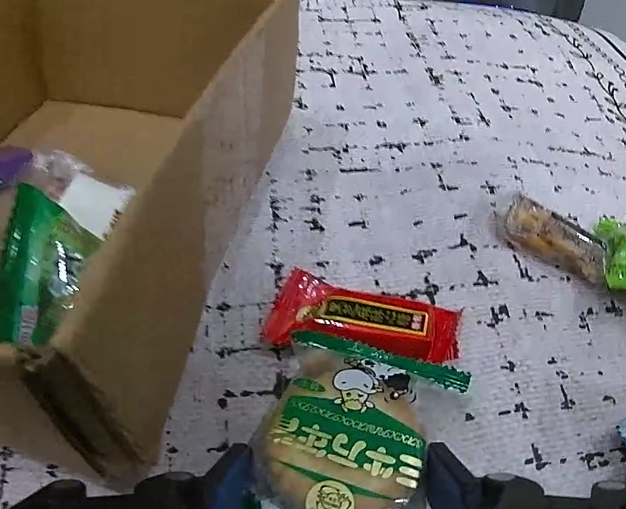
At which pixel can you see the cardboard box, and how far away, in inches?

<236, 83>, 5.9 inches

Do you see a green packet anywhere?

Yes

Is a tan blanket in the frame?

No

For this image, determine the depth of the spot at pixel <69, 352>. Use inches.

3.2

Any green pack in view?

Yes

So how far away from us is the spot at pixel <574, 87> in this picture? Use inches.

13.0

